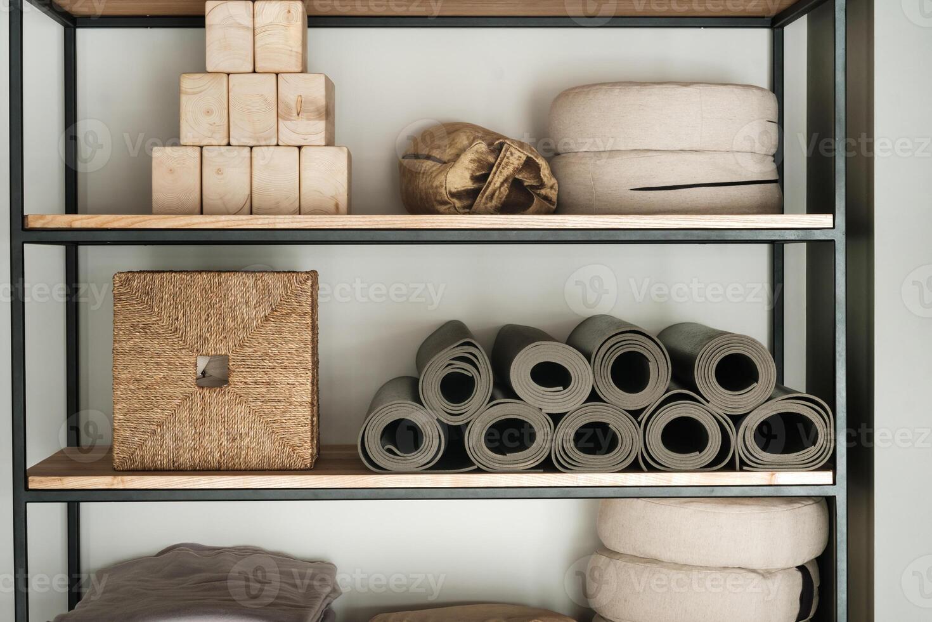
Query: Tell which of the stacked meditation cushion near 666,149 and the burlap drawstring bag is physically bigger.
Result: the stacked meditation cushion
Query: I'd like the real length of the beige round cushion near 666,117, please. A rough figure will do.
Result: approx. 36 centimetres
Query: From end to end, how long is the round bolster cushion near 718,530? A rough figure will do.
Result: approx. 37 centimetres
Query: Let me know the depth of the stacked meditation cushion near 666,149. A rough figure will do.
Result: approx. 176 centimetres
